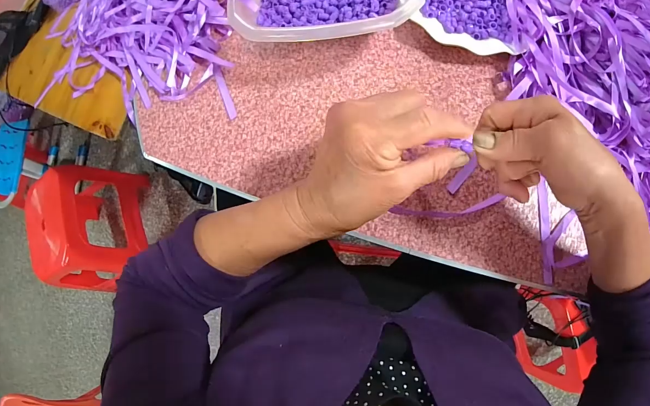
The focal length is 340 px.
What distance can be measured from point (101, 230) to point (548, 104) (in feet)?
4.589

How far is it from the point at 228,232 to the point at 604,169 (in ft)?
0.948

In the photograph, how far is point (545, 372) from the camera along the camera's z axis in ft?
2.183

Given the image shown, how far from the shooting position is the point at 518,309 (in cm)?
49.1

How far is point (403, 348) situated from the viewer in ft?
0.790

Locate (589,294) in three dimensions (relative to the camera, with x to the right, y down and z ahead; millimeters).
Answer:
(256, 98, 249)

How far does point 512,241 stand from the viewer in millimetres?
295

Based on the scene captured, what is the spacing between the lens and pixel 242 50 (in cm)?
36.8

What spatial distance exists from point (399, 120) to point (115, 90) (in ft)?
1.340

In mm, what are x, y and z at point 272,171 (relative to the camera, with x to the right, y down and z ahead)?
(-55, -32, 346)

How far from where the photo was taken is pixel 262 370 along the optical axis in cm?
22.1

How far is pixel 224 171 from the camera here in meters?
0.351

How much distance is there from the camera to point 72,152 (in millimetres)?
1161

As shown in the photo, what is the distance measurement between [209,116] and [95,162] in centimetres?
112.8

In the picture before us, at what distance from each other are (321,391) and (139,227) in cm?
99.4

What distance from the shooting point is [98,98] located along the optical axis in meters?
0.393

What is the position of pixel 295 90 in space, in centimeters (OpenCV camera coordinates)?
(-3.4, -12.0, 35.1)

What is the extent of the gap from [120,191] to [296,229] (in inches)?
36.78
